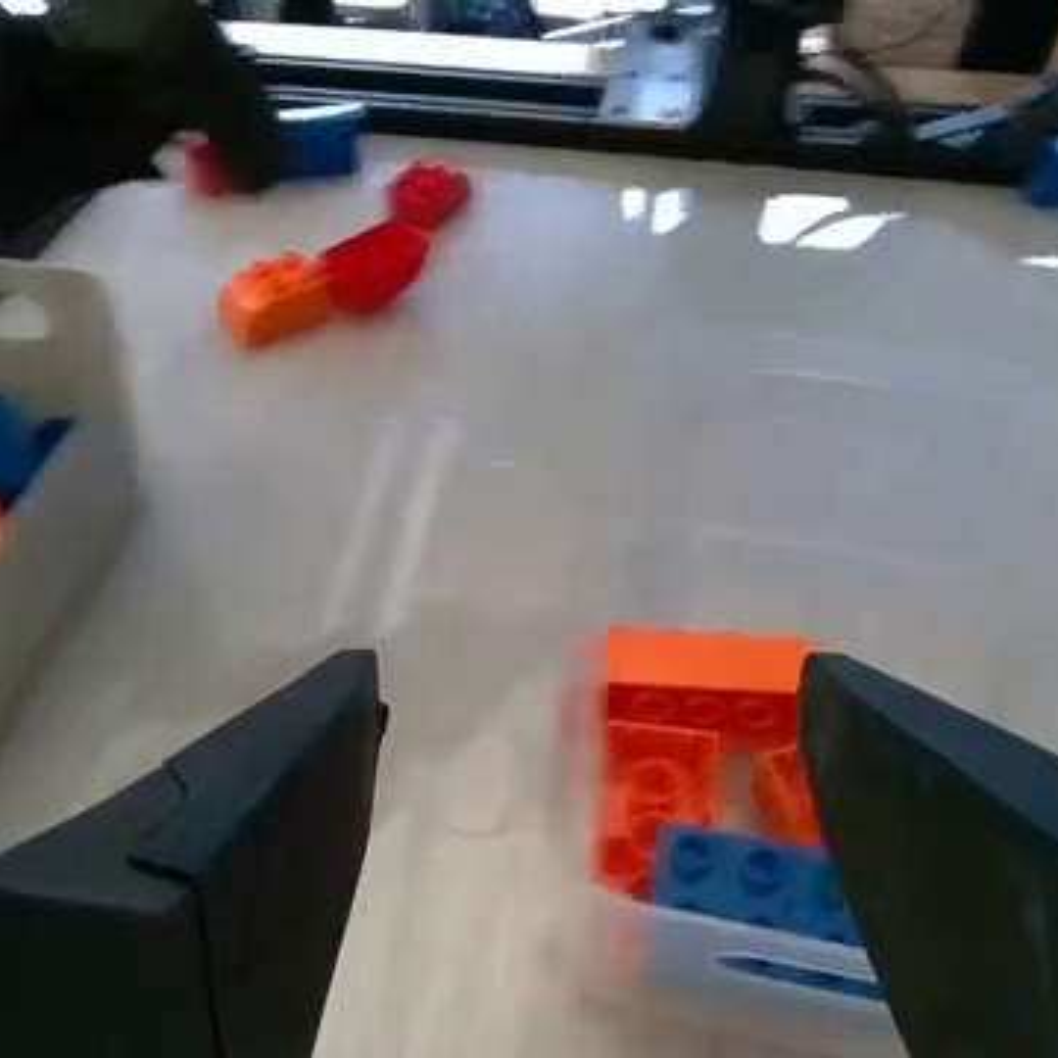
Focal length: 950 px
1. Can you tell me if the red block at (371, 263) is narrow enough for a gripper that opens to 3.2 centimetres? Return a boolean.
False
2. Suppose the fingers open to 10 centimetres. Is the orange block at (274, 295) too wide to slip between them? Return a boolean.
False
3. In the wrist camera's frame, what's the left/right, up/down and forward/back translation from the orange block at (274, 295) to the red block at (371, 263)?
Right 4.3 centimetres; up 1.9 centimetres; forward 1.5 centimetres.
